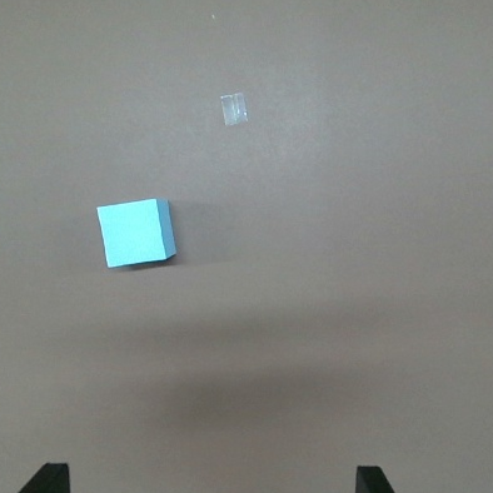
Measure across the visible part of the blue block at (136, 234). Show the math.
Physical size ≈ 6.0 cm
Edge pixels: (131, 201), (141, 262)
Size in pixels = √((141 - 131)² + (262 - 201)²) = 62 px
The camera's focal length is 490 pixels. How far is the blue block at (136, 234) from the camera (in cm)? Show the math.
Distance from the camera = focal length × physical size / size in pixels = 490 × 6.0 / 62 = 47.4 cm
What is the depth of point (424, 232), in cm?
53.0
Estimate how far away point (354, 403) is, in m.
0.56
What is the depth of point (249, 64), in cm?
50.3
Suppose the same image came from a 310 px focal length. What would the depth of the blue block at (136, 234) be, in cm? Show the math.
Distance from the camera = focal length × physical size / size in pixels = 310 × 6.0 / 62 = 30.0 cm
